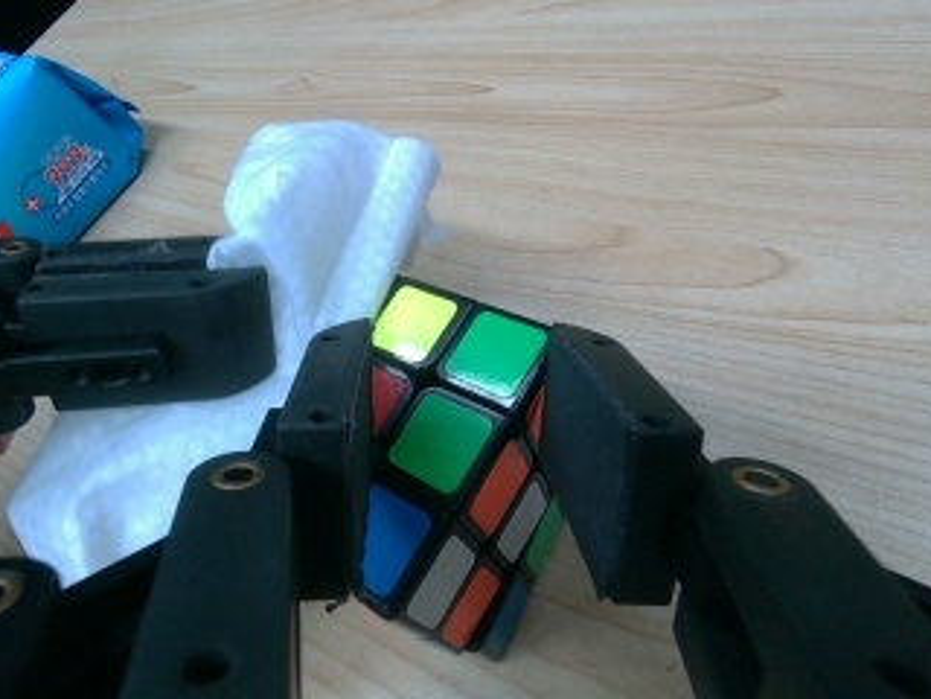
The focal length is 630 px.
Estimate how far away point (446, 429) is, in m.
0.097
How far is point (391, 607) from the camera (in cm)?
8.7
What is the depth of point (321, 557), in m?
0.073
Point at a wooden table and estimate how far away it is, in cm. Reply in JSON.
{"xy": [728, 176], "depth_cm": 18.1}
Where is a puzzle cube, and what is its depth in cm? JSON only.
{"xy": [455, 464], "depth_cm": 9.4}
